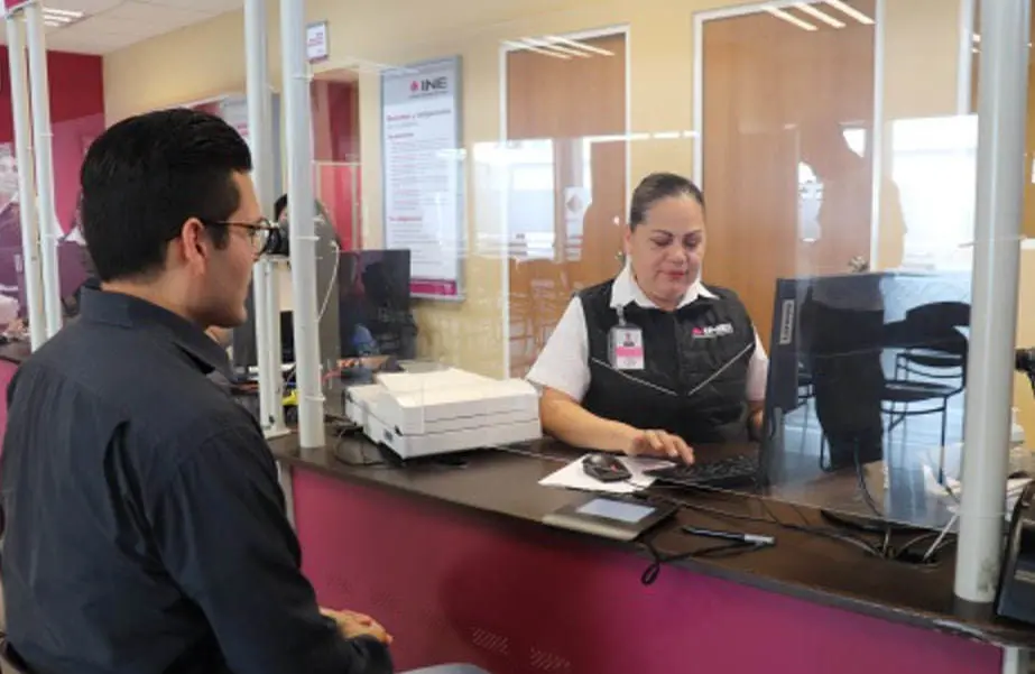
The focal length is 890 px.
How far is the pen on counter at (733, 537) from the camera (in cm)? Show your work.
Edges: (681, 530), (775, 542)
True span ≈ 14.5 cm
Span in pixels = √((775 − 681)² + (542 − 530)²) = 95 px
Distance from the camera = focal length × true span / span in pixels = 890 × 14.5 / 95 = 135.8 cm
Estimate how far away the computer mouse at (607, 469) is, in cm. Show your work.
Edges: (583, 469), (628, 469)
True span ≈ 8.9 cm
Span in pixels = 628 − 583 = 45 px
Distance from the camera = focal length × true span / span in pixels = 890 × 8.9 / 45 = 176.0 cm
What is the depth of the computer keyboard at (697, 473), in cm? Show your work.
Edges: (650, 474), (758, 461)
True span ≈ 20.9 cm
Span in pixels = √((758 − 650)² + (474 − 461)²) = 109 px
Distance from the camera = focal length × true span / span in pixels = 890 × 20.9 / 109 = 170.7 cm
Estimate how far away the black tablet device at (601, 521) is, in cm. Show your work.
Edges: (542, 522), (676, 509)
True span ≈ 21.9 cm
Span in pixels = √((676 − 542)² + (522 − 509)²) = 135 px
Distance from the camera = focal length × true span / span in pixels = 890 × 21.9 / 135 = 144.4 cm
